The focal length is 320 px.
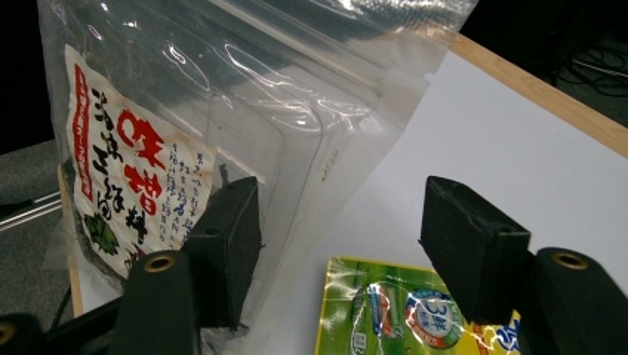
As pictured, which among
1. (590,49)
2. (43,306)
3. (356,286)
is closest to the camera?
(356,286)

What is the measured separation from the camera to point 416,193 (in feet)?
1.002

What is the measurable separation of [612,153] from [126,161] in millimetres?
434

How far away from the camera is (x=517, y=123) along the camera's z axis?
357mm

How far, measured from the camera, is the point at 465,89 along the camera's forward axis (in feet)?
1.295

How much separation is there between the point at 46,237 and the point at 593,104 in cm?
214.4

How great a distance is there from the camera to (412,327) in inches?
8.55

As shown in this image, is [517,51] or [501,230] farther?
[517,51]

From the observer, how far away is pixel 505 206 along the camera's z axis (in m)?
0.293

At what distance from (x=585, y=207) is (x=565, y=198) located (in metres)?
0.017

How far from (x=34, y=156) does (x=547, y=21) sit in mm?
2101

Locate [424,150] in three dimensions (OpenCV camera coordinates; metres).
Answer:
(0.117, -0.030, 0.338)

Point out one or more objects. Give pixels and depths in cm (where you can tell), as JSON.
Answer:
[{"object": "green packet", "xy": [400, 311], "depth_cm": 22.4}, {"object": "bag", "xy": [222, 111]}]

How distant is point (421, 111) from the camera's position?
374 millimetres

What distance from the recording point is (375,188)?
0.310m

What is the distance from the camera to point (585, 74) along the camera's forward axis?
1461 mm

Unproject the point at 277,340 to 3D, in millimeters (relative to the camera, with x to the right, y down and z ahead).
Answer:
(-26, 118, 232)

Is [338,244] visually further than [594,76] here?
No
